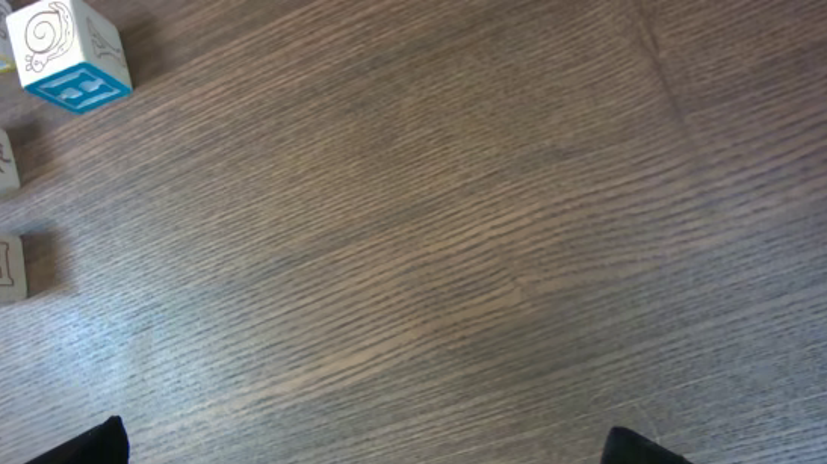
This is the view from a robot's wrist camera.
How far am I from the blue-faced cube located at (68, 47), measured at the fingertips?
The gap from the gripper tips to the blue-faced cube located at (68, 47) is around 191 millimetres.

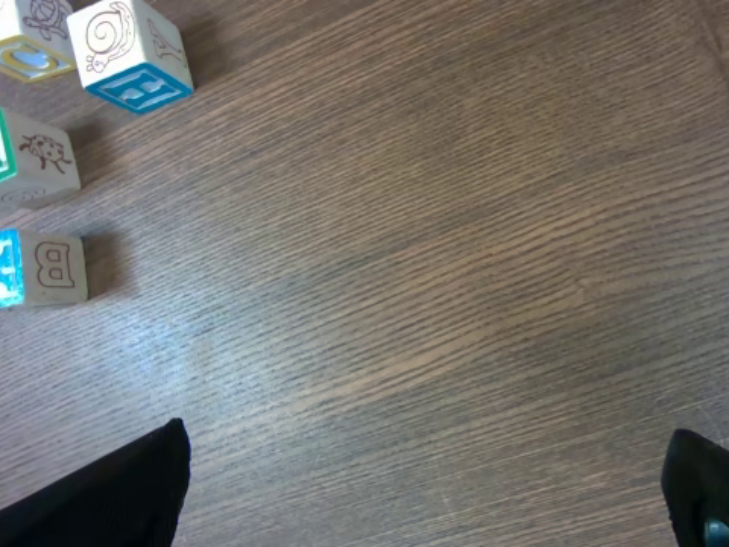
How far am I from the blue-faced cube located at (129, 50), measured at the fingertips?
The gap from the gripper tips to the blue-faced cube located at (129, 50) is around 190 millimetres.

